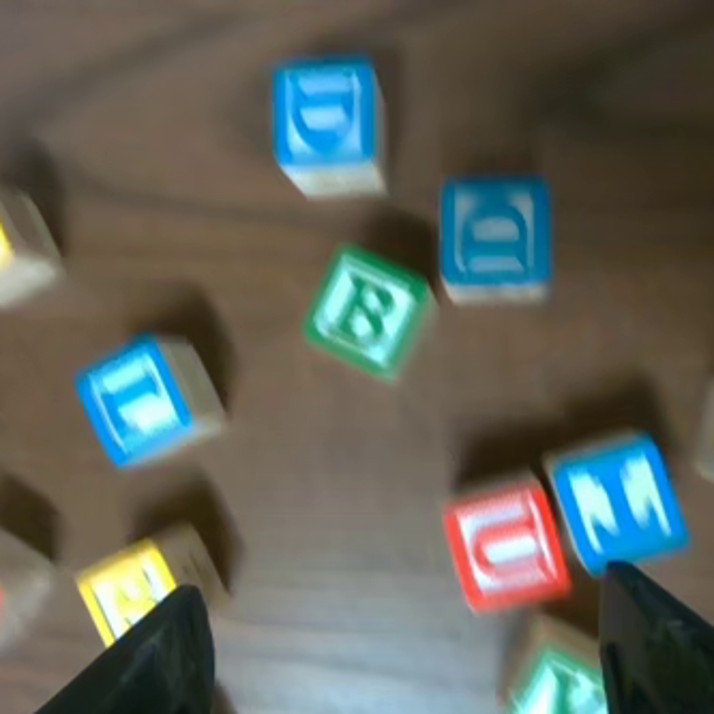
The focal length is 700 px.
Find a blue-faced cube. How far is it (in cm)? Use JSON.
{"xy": [329, 99], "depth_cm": 20.7}
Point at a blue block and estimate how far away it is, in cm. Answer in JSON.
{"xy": [610, 479], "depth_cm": 19.5}
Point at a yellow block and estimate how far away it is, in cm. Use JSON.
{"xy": [127, 582], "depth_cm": 21.4}
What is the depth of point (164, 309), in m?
0.246
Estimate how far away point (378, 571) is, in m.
0.234
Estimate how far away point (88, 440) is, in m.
0.249
